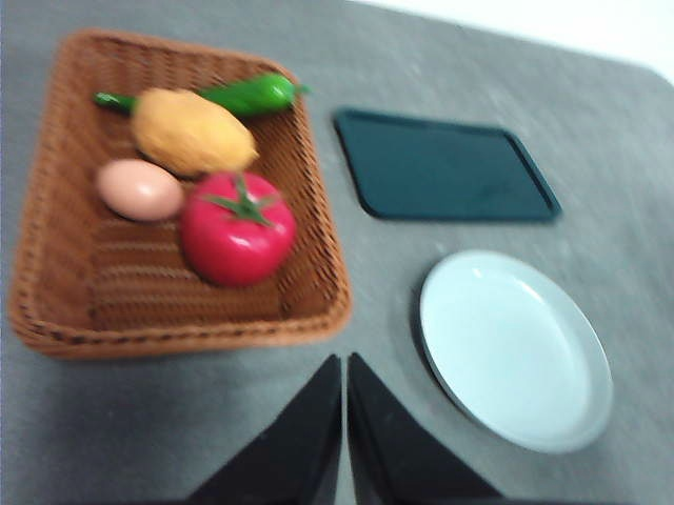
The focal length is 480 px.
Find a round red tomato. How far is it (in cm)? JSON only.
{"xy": [237, 227], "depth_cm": 31.0}
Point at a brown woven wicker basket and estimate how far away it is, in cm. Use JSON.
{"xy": [317, 276], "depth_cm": 34.7}
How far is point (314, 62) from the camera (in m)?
0.598
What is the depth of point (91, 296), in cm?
32.1
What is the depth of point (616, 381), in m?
0.455
